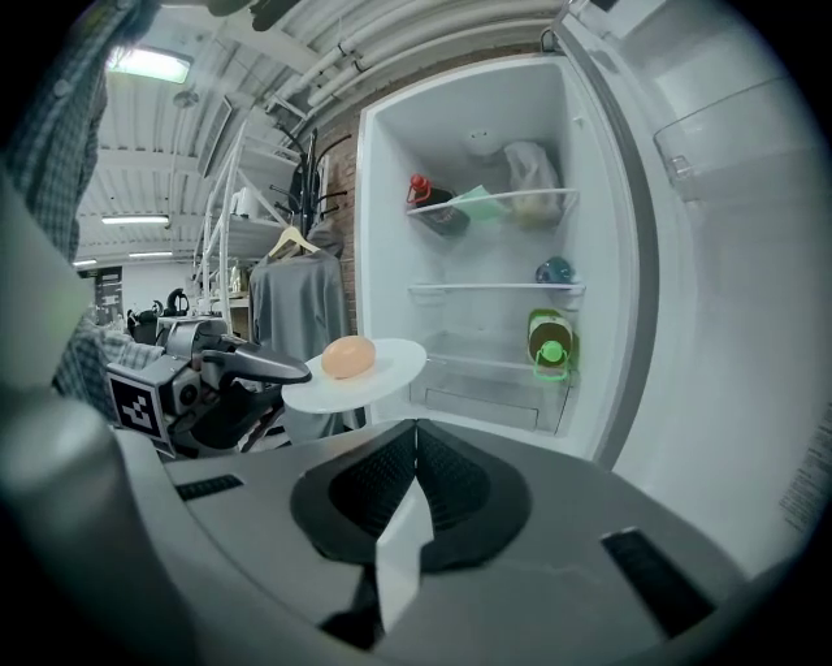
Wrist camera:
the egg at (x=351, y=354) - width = 38 millimeters
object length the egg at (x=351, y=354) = 55 millimeters
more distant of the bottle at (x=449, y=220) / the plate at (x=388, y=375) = The bottle
